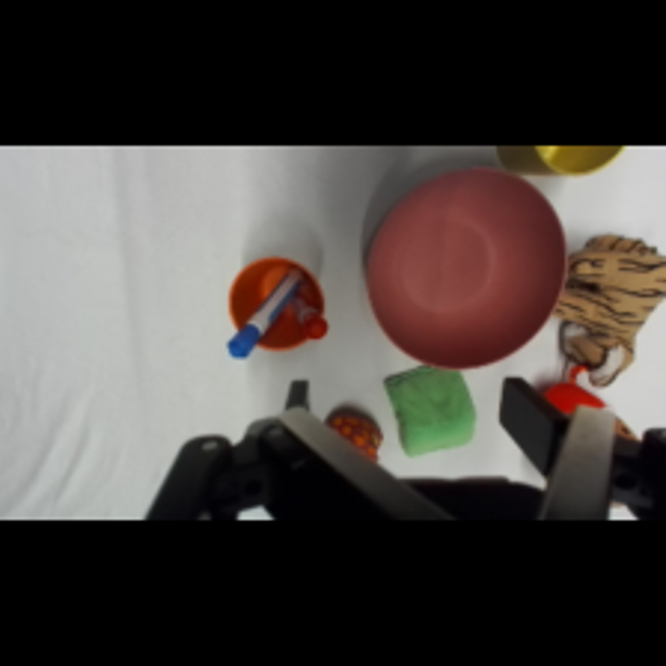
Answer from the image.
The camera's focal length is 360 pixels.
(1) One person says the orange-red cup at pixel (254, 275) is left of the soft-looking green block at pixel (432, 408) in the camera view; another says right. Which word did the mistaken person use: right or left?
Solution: right
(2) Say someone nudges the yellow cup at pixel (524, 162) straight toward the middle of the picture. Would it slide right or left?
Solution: left
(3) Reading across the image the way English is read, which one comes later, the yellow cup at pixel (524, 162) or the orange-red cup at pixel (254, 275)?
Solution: the yellow cup
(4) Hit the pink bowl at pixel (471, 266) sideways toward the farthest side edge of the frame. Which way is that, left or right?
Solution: left
